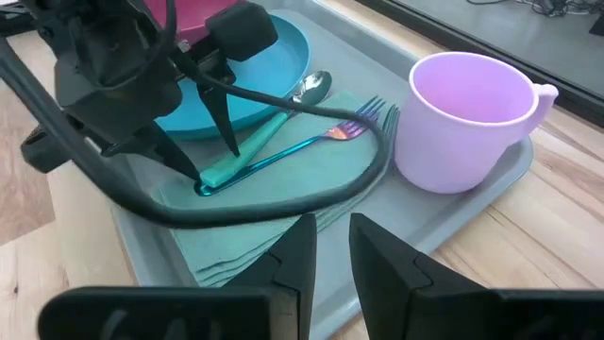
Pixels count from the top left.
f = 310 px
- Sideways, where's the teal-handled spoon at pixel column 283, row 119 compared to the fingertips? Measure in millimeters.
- 33 millimeters left
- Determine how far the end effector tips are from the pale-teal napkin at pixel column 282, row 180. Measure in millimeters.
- 177 millimeters
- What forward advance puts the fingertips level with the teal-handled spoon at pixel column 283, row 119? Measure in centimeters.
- 22.6 centimeters
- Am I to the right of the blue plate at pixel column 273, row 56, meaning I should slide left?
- yes
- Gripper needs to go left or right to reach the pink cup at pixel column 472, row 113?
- right
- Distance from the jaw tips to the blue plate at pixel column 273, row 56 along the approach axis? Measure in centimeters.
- 32.4 centimeters
